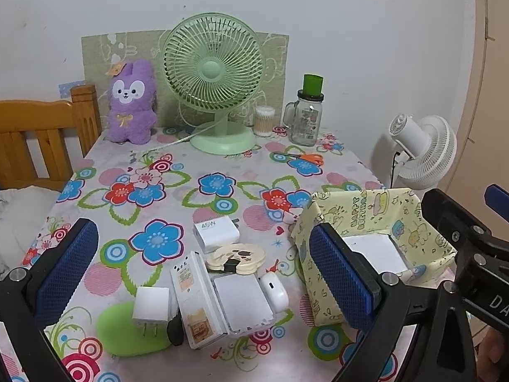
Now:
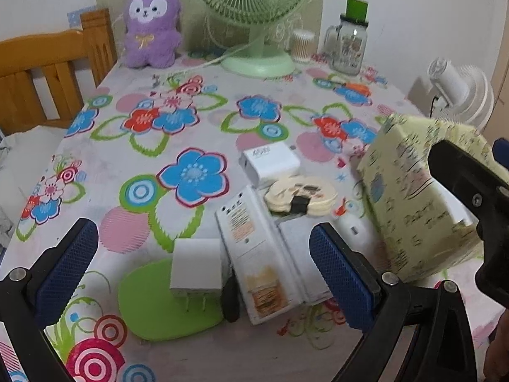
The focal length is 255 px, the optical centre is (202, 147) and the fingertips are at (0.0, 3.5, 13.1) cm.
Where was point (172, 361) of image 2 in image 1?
[133, 372]
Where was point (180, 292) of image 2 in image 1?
[139, 322]
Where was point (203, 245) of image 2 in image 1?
[157, 291]
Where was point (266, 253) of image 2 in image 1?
[200, 299]
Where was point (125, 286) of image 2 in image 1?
[101, 318]
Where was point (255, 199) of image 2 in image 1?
[196, 261]
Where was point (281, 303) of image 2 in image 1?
[208, 333]
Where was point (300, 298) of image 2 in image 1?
[222, 330]
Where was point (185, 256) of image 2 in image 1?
[144, 298]
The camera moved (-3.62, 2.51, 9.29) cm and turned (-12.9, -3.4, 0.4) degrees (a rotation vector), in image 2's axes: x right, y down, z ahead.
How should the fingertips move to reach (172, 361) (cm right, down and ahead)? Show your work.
Same point in image 1: (133, 372)
Lens distortion: too large to triangulate
Depth ≈ 14.6 cm
Right of the camera ≈ -2.4 cm
Down from the camera ≈ 16.7 cm
Offset = (right, down, depth) − fingertips = (-2.4, 16.7, 14.6) − (0.0, 3.5, 13.1) = (-2.4, 13.2, 1.5) cm
Would the fingertips close on that exact spot? no
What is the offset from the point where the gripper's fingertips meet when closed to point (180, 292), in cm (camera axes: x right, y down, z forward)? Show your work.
Same point in image 1: (139, 322)
Lens distortion: too large to triangulate
Depth ≈ 17.7 cm
Right of the camera ≈ -1.7 cm
Down from the camera ≈ 11.3 cm
Offset = (right, down, depth) − fingertips = (-1.7, 11.3, 17.7) − (0.0, 3.5, 13.1) = (-1.7, 7.8, 4.6) cm
Would the fingertips close on that exact spot? no
